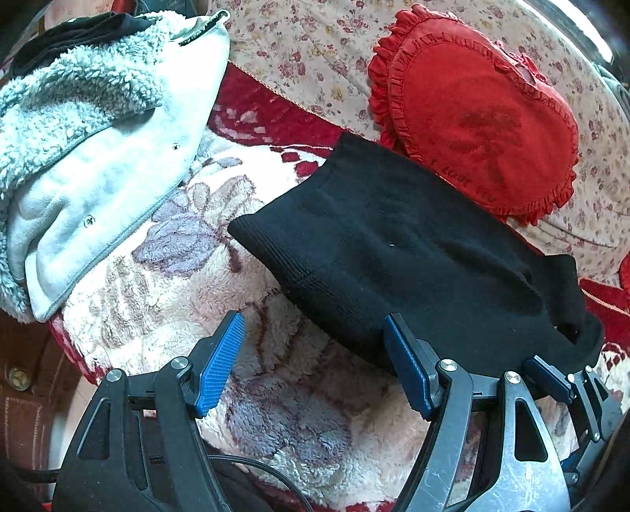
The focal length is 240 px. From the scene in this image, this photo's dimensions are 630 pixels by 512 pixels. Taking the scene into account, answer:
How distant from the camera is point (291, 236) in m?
0.161

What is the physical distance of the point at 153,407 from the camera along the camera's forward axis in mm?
60

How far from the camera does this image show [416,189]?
0.814 feet

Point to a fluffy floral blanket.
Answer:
(166,283)

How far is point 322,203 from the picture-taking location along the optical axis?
8.12 inches

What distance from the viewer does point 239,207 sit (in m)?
0.208

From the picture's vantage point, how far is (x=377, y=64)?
0.993 ft

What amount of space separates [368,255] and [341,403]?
0.357 ft

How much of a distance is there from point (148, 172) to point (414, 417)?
0.324 metres

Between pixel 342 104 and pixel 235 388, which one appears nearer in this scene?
pixel 235 388

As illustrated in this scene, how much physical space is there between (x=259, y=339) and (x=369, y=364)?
78 millimetres

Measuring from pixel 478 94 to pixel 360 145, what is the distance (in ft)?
0.678

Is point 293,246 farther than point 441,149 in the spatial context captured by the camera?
No

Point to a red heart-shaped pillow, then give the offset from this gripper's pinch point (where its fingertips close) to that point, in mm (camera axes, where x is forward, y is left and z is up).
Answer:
[481, 114], offset (110, -245, 243)

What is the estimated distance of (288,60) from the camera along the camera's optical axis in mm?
371

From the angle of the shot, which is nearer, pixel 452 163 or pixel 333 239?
pixel 333 239

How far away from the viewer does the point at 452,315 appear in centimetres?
16.1

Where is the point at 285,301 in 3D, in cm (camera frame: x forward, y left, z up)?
(16.9, 1.9, -3.1)

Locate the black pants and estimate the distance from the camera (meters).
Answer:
(393, 251), 0.188 meters

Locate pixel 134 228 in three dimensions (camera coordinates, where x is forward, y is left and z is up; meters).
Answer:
(0.184, 0.169, 0.029)
